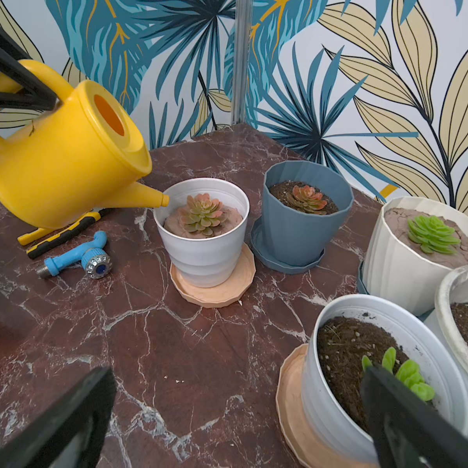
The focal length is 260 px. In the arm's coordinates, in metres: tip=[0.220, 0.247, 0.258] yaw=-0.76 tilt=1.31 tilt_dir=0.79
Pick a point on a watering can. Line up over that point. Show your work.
Watering can: at (59, 162)
Going straight down, the gripper lands: below the image
Offset right in the image ~ -0.158 m
Offset up in the image ~ 0.172 m
Image right, in the arm's axes = (cos(yaw), sin(yaw)) = (cos(-0.76), sin(-0.76)) = (0.725, -0.689)
Image up, in the arm's axes = (-sin(yaw), cos(yaw)) = (0.689, 0.725)
Move = offset right * image right + offset up * image up = -0.158 * (0.725, -0.689) + 0.172 * (0.689, 0.725) = (0.004, 0.234) m
Target = tip + move = (0.220, 0.247) + (0.004, 0.234) = (0.224, 0.481) m
Distance to move = sqrt(0.004**2 + 0.234**2) = 0.234 m
Lined up before moving (within 0.02 m)? 0.234 >= 0.02, so no
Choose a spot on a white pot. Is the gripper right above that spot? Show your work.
White pot: at (201, 251)
Going straight down, the gripper lands: below the image
Offset right in the image ~ -0.036 m
Offset up in the image ~ 0.185 m
Image right, in the arm's axes = (cos(yaw), sin(yaw)) = (cos(-0.76), sin(-0.76)) = (0.725, -0.689)
Image up, in the arm's axes = (-sin(yaw), cos(yaw)) = (0.689, 0.725)
Move = offset right * image right + offset up * image up = -0.036 * (0.725, -0.689) + 0.185 * (0.689, 0.725) = (0.101, 0.159) m
Target = tip + move = (0.220, 0.247) + (0.101, 0.159) = (0.321, 0.406) m
Distance to move = sqrt(0.101**2 + 0.159**2) = 0.188 m
Lined up (within 0.02 m)? 0.188 >= 0.02, so no
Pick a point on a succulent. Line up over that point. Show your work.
Succulent: at (202, 213)
Going straight down, the gripper lands: below the image
Offset right in the image ~ -0.040 m
Offset up in the image ~ 0.244 m
Image right, in the arm's axes = (cos(yaw), sin(yaw)) = (cos(-0.76), sin(-0.76)) = (0.725, -0.689)
Image up, in the arm's axes = (-sin(yaw), cos(yaw)) = (0.689, 0.725)
Move = offset right * image right + offset up * image up = -0.040 * (0.725, -0.689) + 0.244 * (0.689, 0.725) = (0.139, 0.204) m
Target = tip + move = (0.220, 0.247) + (0.139, 0.204) = (0.359, 0.451) m
Distance to move = sqrt(0.139**2 + 0.204**2) = 0.247 m
Lined up before moving (within 0.02 m)? 0.247 >= 0.02, so no
